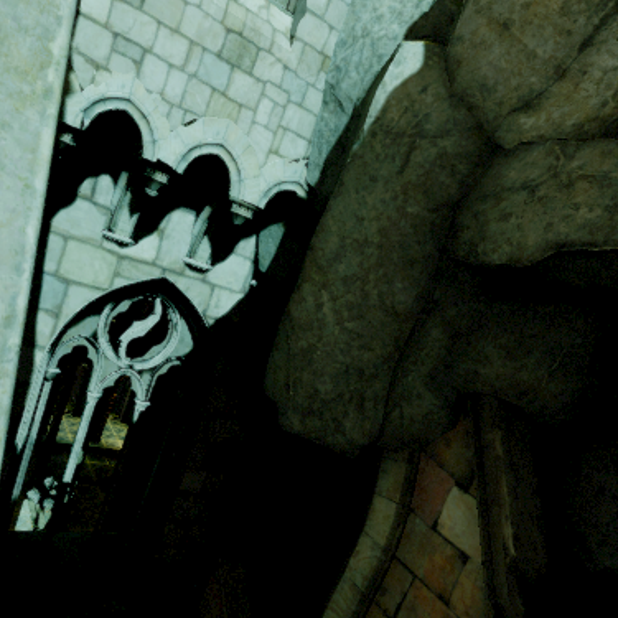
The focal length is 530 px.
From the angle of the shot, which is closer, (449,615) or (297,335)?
(449,615)

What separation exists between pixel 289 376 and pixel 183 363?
7.80ft

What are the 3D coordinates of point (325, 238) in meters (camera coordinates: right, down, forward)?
(0.17, -0.85, 6.96)

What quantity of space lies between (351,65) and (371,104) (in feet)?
3.24

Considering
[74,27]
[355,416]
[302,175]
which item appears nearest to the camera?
[74,27]

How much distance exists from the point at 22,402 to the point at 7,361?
191 inches

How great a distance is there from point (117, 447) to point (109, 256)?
24.1 meters

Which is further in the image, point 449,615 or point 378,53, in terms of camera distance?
point 378,53

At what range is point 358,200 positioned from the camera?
671 cm

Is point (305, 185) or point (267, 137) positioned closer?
point (267, 137)

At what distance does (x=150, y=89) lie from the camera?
20.2 feet

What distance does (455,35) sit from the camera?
645 centimetres

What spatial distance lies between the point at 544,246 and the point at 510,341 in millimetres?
1130

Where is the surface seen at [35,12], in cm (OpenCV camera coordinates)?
(-195, -206, 381)

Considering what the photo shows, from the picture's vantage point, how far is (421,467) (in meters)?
6.68

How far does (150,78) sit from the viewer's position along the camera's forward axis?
6.12 m

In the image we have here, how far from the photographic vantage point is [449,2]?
688 cm

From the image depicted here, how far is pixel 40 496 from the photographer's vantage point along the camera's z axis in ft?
65.6

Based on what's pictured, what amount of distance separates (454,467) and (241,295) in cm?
413

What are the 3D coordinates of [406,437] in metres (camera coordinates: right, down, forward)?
(1.21, 1.67, 6.74)

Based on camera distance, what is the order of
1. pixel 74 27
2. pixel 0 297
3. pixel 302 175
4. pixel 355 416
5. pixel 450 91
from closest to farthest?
pixel 0 297 → pixel 74 27 → pixel 450 91 → pixel 355 416 → pixel 302 175

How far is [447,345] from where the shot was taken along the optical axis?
20.8 ft

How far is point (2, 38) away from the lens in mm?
3572
